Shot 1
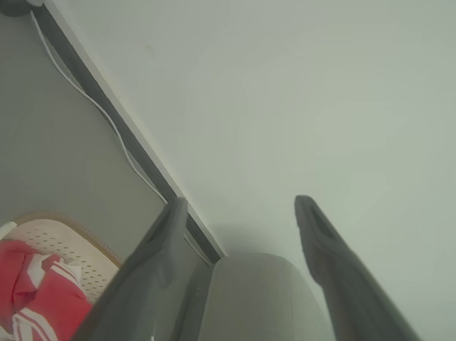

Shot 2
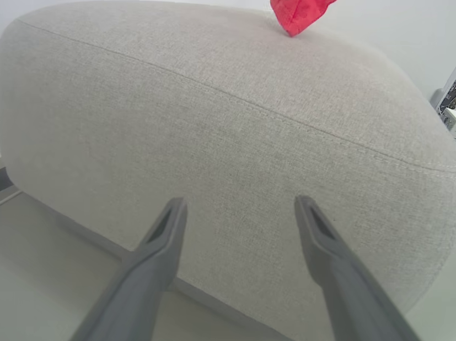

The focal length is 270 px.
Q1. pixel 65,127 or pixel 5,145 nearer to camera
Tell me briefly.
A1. Going with pixel 65,127.

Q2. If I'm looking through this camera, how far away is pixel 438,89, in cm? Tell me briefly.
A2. Approximately 118.2 cm.

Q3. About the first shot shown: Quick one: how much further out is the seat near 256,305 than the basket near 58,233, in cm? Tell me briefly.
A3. 22.3 cm more distance.

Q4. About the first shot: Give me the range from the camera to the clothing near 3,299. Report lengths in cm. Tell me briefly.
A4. It's roughly 34.1 cm from the lens.

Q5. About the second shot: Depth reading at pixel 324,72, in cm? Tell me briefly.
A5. Close to 26.5 cm.

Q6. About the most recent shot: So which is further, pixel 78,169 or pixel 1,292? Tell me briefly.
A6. I think pixel 1,292.

